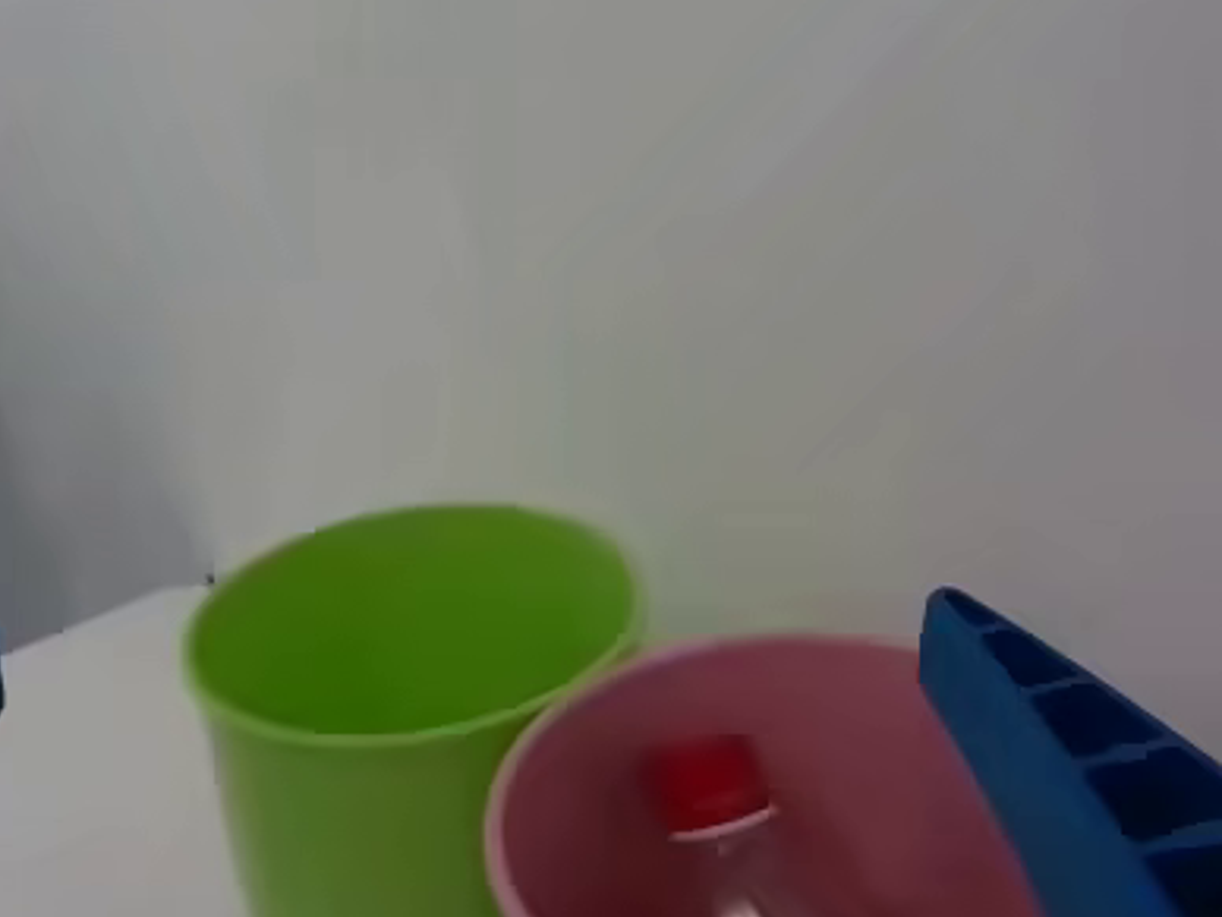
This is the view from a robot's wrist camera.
the red cap at (716,779) breadth: 3.4 cm.
which farther the green bin at (411,682) or the red cap at (716,779): The green bin.
measured distance the green bin at (411,682) to the red cap at (716,779): 16.8 cm.
